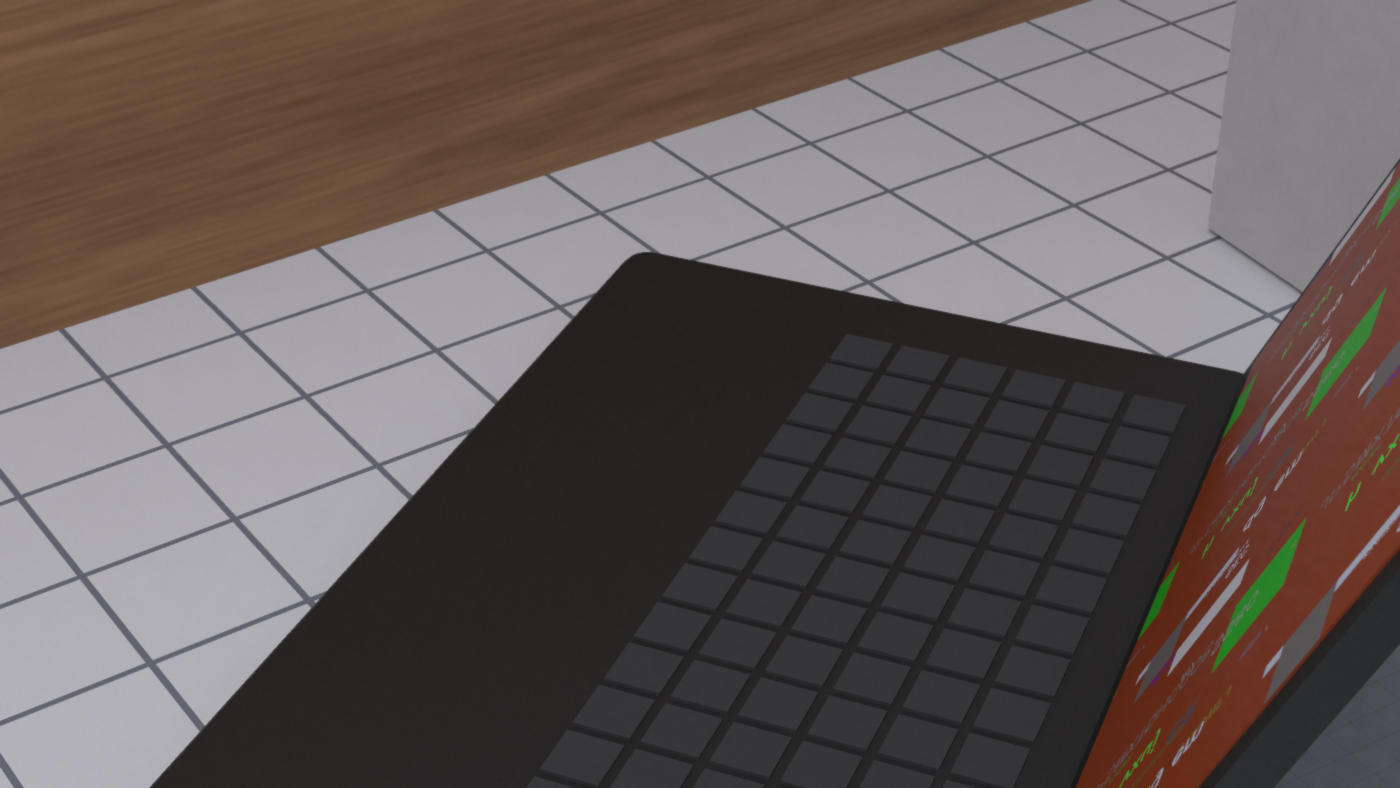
[INFO] the surface at (397, 33) to the laptop seen at (864, 556) dist: 28.0 centimetres.
[INFO] true distance the surface at (367, 710) to the surface at (472, 578): 6.0 centimetres.
[INFO] lens-to-laptop seen at (864, 556) distance: 65.7 centimetres.
[INFO] the surface at (472, 578) camera depth: 65.1 centimetres.
